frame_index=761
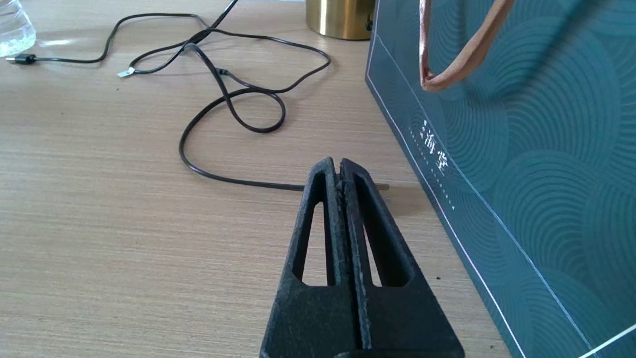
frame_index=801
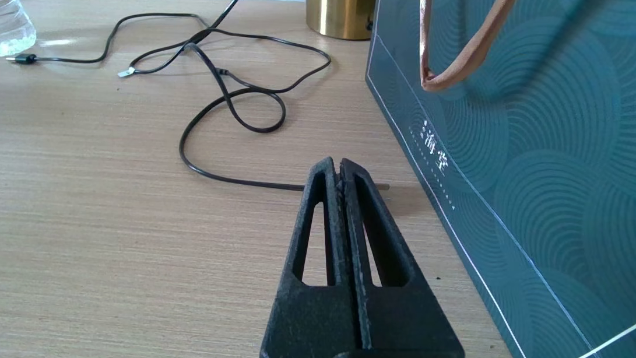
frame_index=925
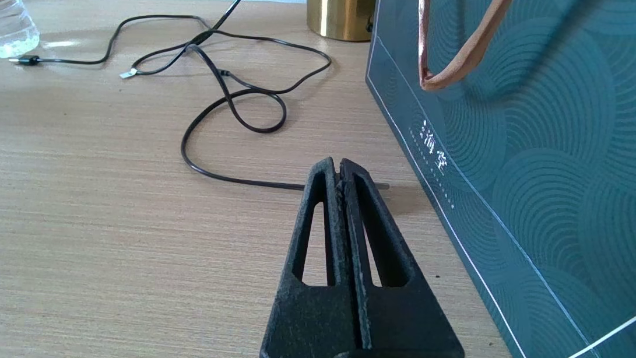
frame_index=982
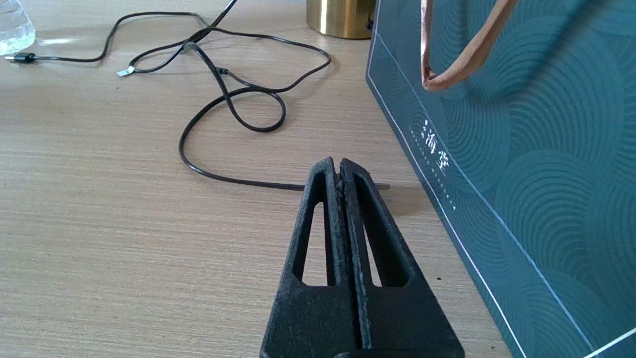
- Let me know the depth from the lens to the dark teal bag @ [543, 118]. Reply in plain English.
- Looks like 0.176 metres.
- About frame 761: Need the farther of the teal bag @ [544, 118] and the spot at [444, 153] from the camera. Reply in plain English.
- The spot at [444, 153] sits farther back.
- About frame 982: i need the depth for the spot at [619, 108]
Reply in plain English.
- It's about 0.140 metres away.
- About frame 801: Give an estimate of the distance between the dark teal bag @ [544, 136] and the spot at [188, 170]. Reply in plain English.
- They're about 0.257 metres apart.
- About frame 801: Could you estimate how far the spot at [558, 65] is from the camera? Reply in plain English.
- I'd say 0.163 metres.
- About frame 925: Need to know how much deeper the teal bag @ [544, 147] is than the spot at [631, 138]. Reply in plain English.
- Looks like 0.041 metres.
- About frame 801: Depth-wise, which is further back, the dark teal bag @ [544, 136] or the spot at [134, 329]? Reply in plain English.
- That's the spot at [134, 329].
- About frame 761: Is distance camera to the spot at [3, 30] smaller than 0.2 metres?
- Nope.
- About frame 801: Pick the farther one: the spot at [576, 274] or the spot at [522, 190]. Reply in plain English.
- The spot at [522, 190] sits farther back.
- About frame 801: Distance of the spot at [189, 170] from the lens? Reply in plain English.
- I'd estimate 0.316 metres.
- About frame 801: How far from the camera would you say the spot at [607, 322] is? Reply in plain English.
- The camera is 0.158 metres from the spot at [607, 322].
